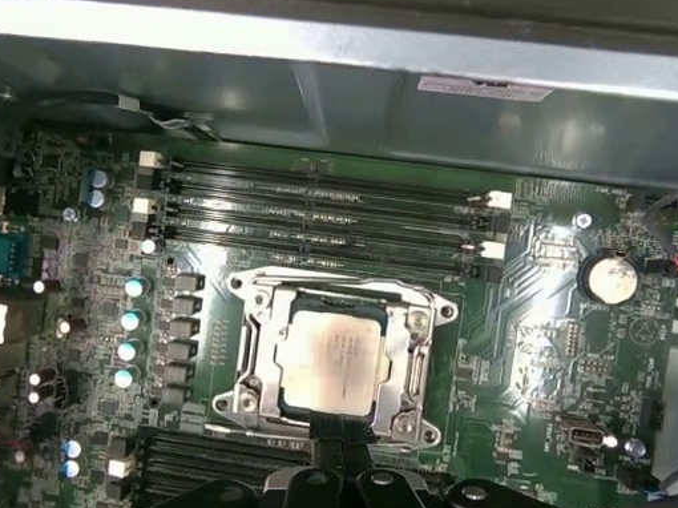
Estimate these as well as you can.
I want to know how far the cpu located at (331, 355) is from the camera. No need to be exact.
Answer: 23 cm
Estimate how far from the lens the spot at pixel (61, 128) is. No need to be exact.
Answer: 24 cm
Depth order question: does the spot at pixel (431, 8) come after the spot at pixel (500, 432) going away from the camera? Reply YES or NO.
Answer: NO
